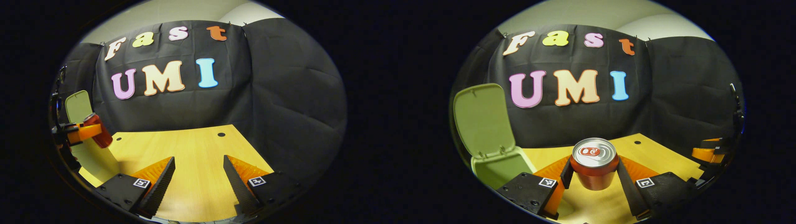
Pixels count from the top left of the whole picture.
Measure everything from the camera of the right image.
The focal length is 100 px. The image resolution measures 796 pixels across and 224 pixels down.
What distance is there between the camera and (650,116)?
0.898 meters

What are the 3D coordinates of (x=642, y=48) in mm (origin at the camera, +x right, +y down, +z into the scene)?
(472, -754, 727)

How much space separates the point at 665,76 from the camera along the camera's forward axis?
69.3 centimetres

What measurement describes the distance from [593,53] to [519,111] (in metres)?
0.767

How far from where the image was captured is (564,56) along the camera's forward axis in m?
0.599

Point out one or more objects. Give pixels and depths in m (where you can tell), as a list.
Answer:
- can (594, 163): 0.101 m
- tabletop (662, 159): 0.476 m
- bin (497, 168)

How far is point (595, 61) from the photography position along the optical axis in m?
0.699

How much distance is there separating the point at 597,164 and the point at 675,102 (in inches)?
36.95

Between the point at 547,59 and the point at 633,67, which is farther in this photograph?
the point at 633,67

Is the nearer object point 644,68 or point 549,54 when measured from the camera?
point 549,54

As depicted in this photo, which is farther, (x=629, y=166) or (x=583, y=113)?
(x=583, y=113)

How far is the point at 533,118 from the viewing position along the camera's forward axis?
0.586 meters

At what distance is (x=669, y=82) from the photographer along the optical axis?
0.687 m

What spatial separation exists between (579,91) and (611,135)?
1.638 feet

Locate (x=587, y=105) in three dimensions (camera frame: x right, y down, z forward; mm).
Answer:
(-69, -62, 731)

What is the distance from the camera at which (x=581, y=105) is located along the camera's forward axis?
28.05 inches

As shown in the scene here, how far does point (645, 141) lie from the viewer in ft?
2.358

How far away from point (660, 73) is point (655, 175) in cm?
97.7
